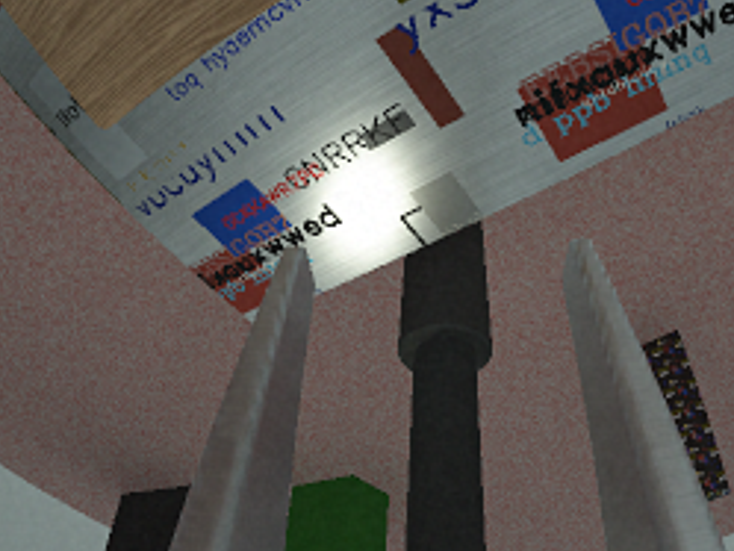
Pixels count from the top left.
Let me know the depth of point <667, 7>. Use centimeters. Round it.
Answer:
27 cm
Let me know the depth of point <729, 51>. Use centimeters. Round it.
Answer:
29 cm
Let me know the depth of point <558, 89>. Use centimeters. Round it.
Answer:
33 cm
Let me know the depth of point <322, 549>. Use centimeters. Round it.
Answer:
214 cm
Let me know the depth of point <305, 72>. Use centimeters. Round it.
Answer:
34 cm
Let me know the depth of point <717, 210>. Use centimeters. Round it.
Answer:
114 cm
